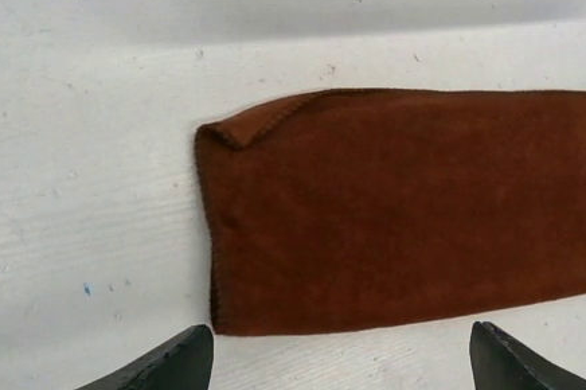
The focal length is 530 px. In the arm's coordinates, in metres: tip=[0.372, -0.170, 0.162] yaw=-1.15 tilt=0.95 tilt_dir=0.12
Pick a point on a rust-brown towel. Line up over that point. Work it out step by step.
Rust-brown towel: pixel (364, 209)
Spot straight below the gripper: (249, 300)
Gap right in the picture ≈ 0.066 m
Gap up in the picture ≈ 0.053 m
Picture right, in the arm's axes = (cos(yaw), sin(yaw)) = (cos(-1.15), sin(-1.15)) = (0.408, -0.913)
Picture up, in the arm's axes = (-sin(yaw), cos(yaw)) = (0.913, 0.408)
Move = gap right × picture right + gap up × picture up = 0.066 × (0.408, -0.913) + 0.053 × (0.913, 0.408) = (0.075, -0.039) m
Goal = tip + move = (0.372, -0.170) + (0.075, -0.039) = (0.447, -0.209) m
Length of the move = √(0.075² + (-0.039)²) = 0.085 m
Lined up before moving (within 0.02 m)? 0.085 ≥ 0.02, so no
